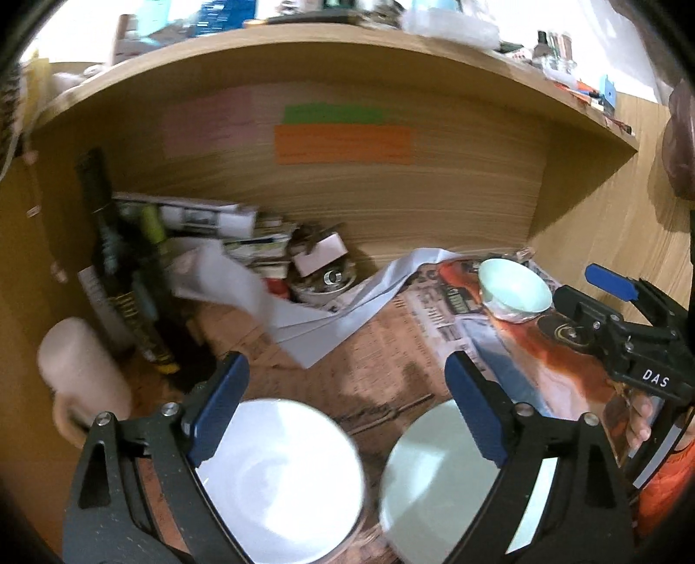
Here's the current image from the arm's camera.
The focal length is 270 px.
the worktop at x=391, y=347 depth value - 0.344 m
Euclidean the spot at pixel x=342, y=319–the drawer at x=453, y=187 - No drawer visible
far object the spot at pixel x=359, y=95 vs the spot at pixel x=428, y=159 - The spot at pixel x=428, y=159
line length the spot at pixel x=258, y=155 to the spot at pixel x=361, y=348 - 0.314 m
